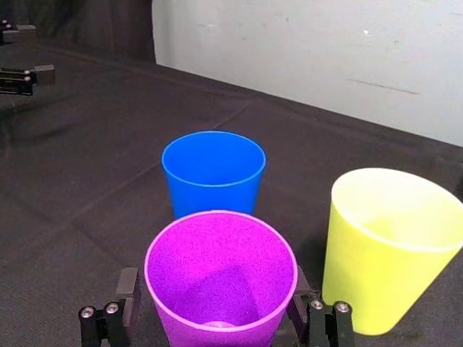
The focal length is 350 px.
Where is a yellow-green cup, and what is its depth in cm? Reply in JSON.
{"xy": [398, 226], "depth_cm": 20.7}
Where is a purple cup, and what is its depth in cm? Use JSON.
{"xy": [222, 271], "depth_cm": 18.5}
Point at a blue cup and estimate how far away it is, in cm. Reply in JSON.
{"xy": [214, 168], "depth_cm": 25.7}
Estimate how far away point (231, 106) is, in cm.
47.0
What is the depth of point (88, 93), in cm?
52.2
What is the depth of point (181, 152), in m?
0.244
